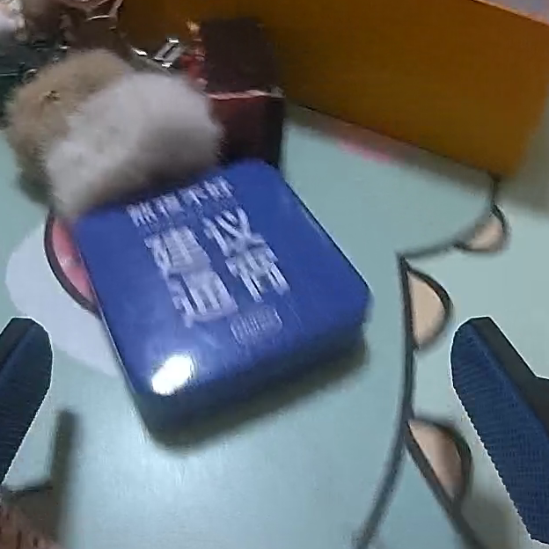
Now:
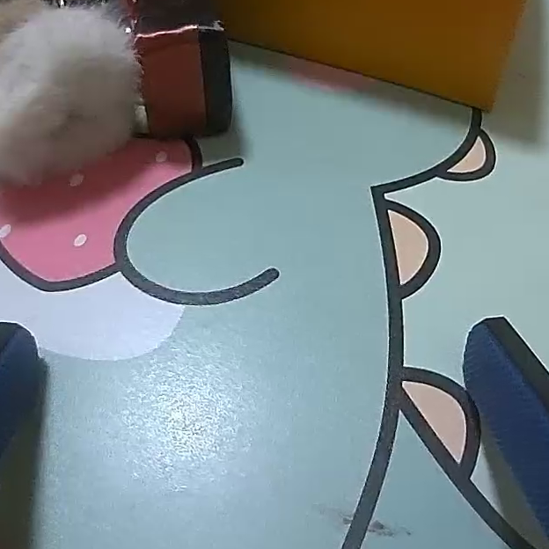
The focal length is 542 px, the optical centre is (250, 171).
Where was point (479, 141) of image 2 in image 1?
[495, 219]
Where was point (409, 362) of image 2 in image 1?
[417, 409]
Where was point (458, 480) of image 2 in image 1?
[451, 514]
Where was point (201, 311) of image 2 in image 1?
hidden
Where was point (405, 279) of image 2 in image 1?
[418, 336]
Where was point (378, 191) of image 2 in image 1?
[402, 257]
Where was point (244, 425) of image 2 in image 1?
[272, 450]
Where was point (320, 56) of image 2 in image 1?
[360, 125]
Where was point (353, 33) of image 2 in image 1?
[393, 109]
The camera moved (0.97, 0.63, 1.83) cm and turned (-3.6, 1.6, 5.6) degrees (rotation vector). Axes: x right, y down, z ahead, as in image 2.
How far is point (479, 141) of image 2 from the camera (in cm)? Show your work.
In image 1: (495, 219)
Lens distortion: too large to triangulate
Depth by eye ≈ 16.4 cm
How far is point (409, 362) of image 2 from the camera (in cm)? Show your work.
In image 1: (417, 409)
Lens distortion: too large to triangulate
Depth by eye ≈ 11.5 cm
